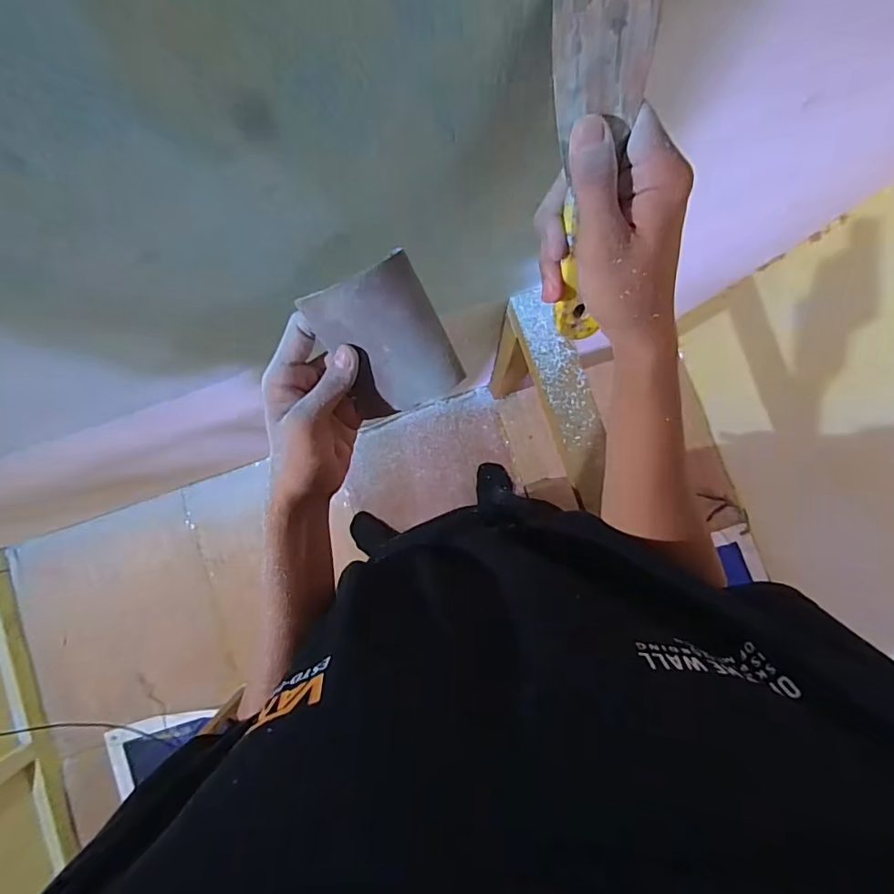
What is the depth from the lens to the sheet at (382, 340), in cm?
35.8
